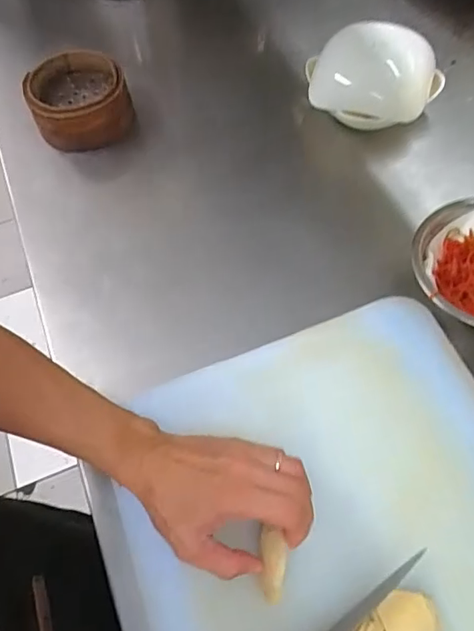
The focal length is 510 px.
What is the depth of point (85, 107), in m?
0.650
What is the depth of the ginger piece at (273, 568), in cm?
38.7
